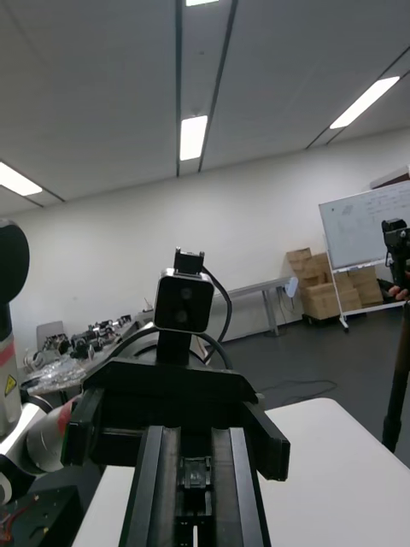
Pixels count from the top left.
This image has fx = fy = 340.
Question: What is the depth value of the spot at pixel column 248, row 80? A rough figure will do. Answer in a sentence.
Answer: Its depth is about 3.1 m.

Question: Can you tell me which is farther away, the spot at pixel column 116, row 520 or the spot at pixel column 103, row 93? Tell me briefly.
Answer: the spot at pixel column 103, row 93

Question: Between the spot at pixel column 328, row 151 and the spot at pixel column 147, row 134, which is nearer the lens? Tell me briefly.
Answer: Going with the spot at pixel column 147, row 134.

